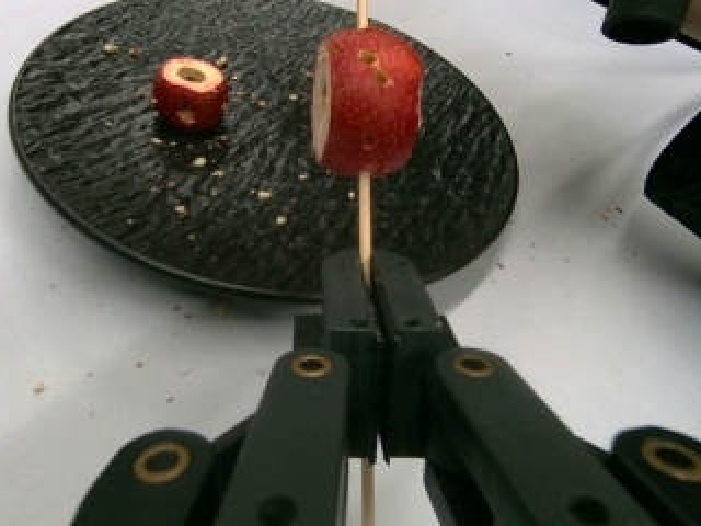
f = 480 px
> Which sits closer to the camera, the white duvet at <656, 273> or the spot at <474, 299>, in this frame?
I can't see the white duvet here.
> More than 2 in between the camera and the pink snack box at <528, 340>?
This photo doesn't show any pink snack box.
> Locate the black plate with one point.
<93, 209>
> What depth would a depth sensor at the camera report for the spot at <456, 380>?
2.6 in
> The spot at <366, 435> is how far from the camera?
3.1 in
